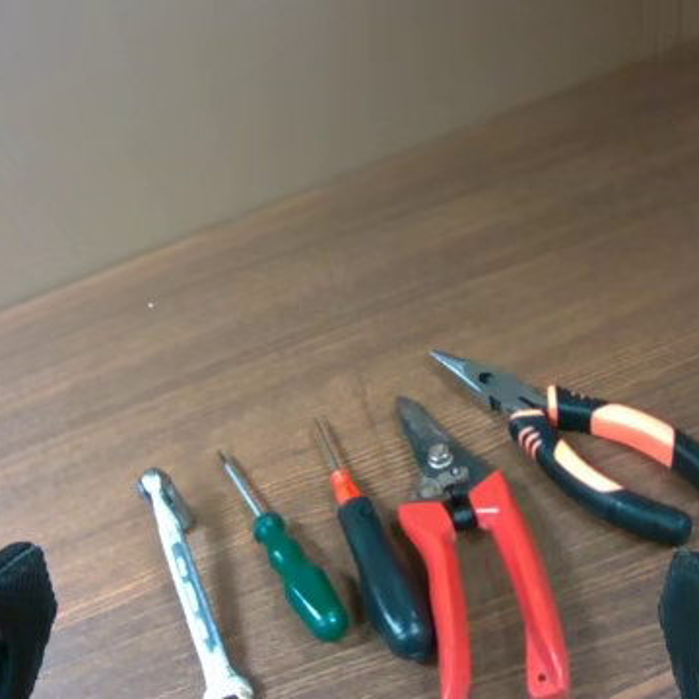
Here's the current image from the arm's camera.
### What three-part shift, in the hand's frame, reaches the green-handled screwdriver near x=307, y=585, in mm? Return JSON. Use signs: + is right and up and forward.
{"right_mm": -21, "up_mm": -127, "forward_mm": 125}

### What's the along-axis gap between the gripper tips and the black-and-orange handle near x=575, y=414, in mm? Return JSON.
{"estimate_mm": 187}

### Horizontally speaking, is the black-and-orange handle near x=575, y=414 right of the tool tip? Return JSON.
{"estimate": true}

